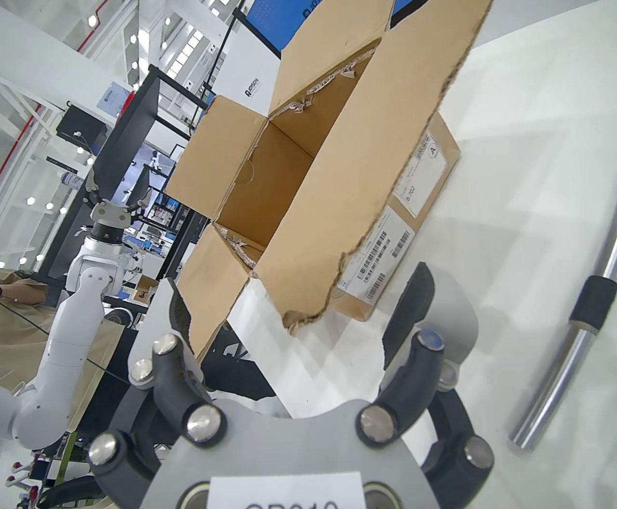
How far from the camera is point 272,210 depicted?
1.646 feet

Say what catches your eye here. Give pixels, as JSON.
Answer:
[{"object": "black sleeve", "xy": [594, 302]}]

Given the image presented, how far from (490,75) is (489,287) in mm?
286

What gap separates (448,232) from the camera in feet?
0.837

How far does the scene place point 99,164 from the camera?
69.9 centimetres

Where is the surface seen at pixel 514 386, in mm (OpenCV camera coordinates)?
(157, 101, 165)

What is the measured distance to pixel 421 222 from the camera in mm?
282

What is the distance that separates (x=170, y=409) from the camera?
0.064 meters

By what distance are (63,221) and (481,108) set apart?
1.031 m

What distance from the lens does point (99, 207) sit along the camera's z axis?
1.612 feet

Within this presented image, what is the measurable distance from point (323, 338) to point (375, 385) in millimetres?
101

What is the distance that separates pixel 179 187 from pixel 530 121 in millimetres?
539

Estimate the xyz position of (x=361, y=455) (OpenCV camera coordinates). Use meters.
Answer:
(0.014, 0.050, 0.056)

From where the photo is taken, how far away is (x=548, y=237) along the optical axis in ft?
0.601

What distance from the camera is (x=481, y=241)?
22.4 centimetres

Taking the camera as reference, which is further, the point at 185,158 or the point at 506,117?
the point at 185,158

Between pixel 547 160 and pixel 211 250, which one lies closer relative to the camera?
pixel 547 160

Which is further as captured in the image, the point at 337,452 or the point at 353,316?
the point at 353,316
